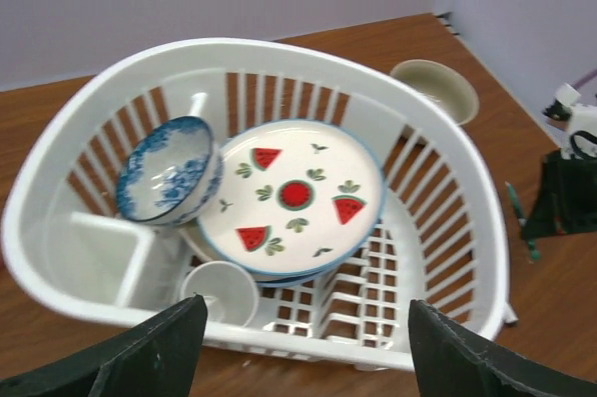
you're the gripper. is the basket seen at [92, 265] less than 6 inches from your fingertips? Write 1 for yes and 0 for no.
0
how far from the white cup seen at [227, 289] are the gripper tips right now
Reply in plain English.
The gap is 9.3 inches.
